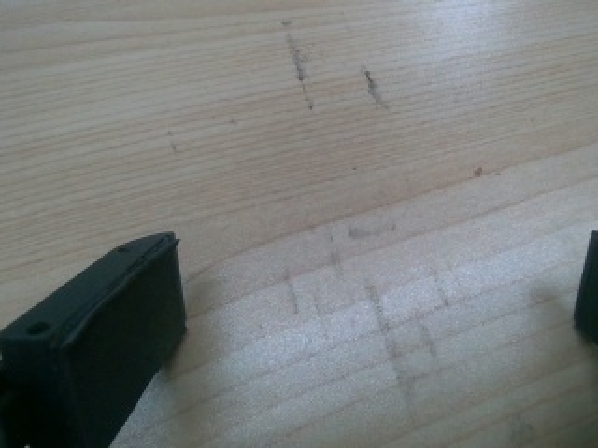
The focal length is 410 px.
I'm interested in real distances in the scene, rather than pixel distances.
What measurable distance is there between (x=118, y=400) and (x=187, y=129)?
0.082 m

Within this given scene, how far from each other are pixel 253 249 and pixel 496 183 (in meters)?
0.070

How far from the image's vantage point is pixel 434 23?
0.458 feet

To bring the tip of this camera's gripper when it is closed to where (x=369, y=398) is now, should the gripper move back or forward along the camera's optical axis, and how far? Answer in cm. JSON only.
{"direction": "back", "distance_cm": 2.3}

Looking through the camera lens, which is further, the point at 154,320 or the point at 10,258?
the point at 10,258

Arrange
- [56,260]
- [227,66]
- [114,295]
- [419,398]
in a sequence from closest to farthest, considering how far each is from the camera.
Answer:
[114,295]
[419,398]
[56,260]
[227,66]

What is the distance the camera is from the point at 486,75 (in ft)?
0.418

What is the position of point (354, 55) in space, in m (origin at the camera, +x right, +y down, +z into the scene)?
(0.019, -0.057, 0.136)

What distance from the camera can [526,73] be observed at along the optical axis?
0.126 metres

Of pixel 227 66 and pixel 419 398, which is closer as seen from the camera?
pixel 419 398

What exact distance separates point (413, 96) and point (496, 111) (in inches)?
1.02

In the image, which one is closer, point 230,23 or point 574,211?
point 574,211

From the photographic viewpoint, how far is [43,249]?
4.48 inches

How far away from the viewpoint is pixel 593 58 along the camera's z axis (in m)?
0.127

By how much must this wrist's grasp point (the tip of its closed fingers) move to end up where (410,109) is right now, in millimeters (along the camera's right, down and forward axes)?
(14, -43, 12)

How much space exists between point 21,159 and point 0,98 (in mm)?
28

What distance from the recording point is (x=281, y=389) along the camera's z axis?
0.092 meters

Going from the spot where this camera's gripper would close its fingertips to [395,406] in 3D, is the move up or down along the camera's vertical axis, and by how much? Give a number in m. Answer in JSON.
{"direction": "down", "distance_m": 0.033}

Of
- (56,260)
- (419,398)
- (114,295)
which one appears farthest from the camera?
(56,260)

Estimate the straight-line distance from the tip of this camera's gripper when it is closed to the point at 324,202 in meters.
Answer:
0.019

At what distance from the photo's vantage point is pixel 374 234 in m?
0.107

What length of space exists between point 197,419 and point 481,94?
12.1cm

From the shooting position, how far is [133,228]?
114 millimetres

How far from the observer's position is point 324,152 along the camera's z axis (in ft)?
0.392

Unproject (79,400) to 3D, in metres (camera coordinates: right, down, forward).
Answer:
(-0.031, 0.025, 0.061)

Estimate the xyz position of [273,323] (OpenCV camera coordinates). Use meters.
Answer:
(-0.006, 0.024, 0.099)

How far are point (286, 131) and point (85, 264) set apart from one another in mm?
66
